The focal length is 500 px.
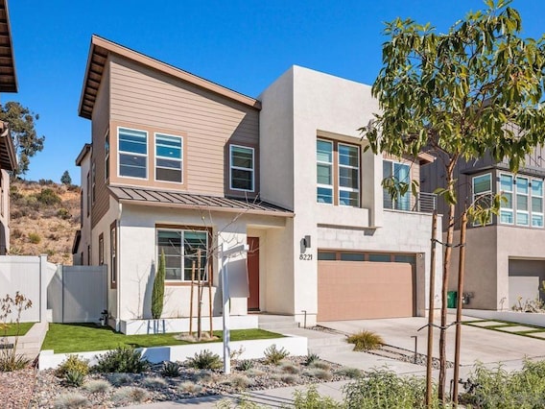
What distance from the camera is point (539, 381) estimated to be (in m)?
6.99

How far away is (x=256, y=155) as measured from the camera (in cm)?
1695

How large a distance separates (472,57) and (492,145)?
1.08 metres

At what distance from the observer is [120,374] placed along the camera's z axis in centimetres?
903

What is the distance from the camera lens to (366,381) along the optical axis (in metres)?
6.38

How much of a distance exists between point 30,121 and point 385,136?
45.2 m

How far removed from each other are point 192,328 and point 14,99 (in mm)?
39846

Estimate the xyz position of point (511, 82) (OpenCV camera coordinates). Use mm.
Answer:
(2537, -1297, 5192)

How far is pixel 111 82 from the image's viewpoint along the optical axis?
1461 cm

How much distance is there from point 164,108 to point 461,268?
11497mm

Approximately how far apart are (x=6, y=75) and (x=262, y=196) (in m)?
11.2

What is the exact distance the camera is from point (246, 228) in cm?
1496

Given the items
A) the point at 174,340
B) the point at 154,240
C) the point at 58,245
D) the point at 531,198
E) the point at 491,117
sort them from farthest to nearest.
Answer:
the point at 58,245 → the point at 531,198 → the point at 154,240 → the point at 174,340 → the point at 491,117

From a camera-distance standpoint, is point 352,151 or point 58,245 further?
point 58,245

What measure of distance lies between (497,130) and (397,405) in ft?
10.6

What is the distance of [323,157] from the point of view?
53.9ft

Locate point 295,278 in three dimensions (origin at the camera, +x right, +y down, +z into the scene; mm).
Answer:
(686, 2260, 15043)

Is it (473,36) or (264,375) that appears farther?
(264,375)

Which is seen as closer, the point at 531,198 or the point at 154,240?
the point at 154,240

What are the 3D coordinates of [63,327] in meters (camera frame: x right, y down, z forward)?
(-5.68, 3.36, 13.62)

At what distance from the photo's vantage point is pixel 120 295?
1321 cm

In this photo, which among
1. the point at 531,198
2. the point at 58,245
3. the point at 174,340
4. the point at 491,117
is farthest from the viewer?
the point at 58,245

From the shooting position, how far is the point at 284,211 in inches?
599
